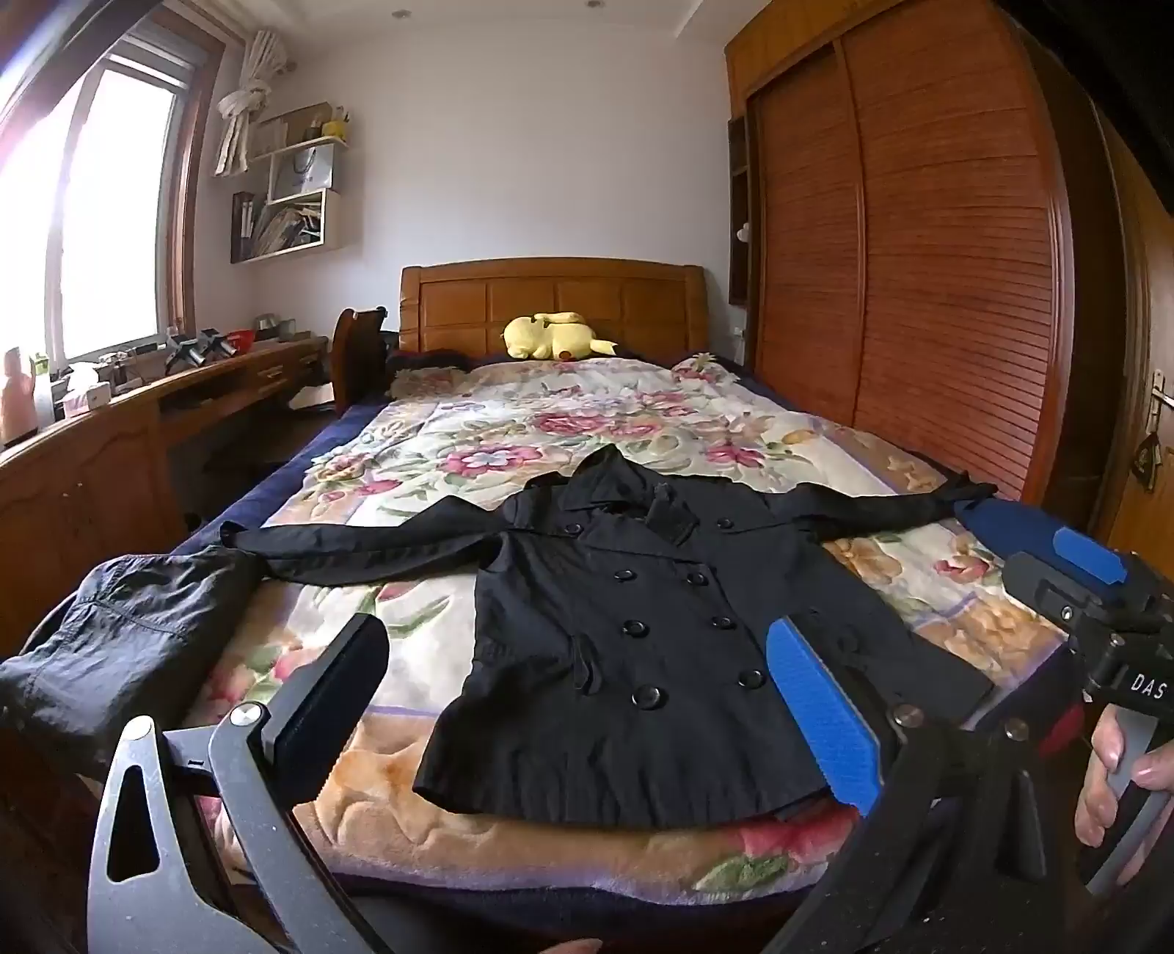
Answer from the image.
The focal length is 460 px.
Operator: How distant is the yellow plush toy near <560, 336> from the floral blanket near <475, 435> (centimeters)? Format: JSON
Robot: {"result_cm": 87.6}
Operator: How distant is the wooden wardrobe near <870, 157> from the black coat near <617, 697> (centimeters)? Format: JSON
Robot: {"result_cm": 145.0}
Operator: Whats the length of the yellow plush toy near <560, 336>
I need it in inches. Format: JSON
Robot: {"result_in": 14.4}
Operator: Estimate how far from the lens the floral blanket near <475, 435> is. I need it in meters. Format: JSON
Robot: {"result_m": 1.073}
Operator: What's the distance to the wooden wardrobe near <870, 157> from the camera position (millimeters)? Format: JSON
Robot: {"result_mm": 802}
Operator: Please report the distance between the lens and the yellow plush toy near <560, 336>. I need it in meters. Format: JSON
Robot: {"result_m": 1.770}
